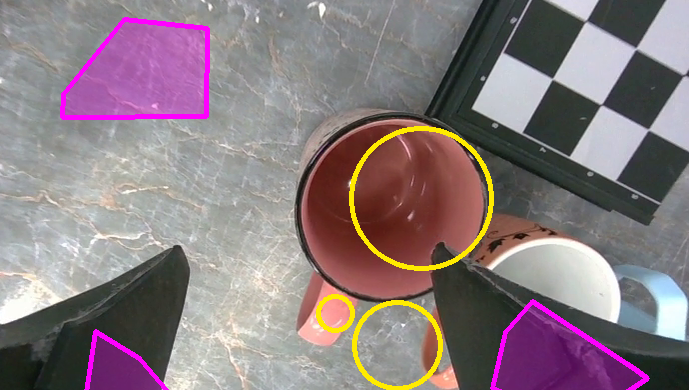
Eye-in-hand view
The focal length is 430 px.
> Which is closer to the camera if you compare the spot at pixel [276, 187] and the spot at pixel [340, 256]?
spot at pixel [340, 256]
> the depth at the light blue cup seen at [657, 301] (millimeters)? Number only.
238
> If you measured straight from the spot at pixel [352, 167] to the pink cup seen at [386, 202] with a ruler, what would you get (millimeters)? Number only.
35
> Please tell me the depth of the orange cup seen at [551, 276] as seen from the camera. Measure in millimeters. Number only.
269
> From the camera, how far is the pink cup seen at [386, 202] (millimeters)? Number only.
308
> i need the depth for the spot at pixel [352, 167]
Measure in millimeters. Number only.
301
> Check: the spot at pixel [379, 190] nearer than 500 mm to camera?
Yep.
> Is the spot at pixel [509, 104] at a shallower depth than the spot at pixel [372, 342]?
Yep.
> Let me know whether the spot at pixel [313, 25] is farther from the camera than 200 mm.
Yep.
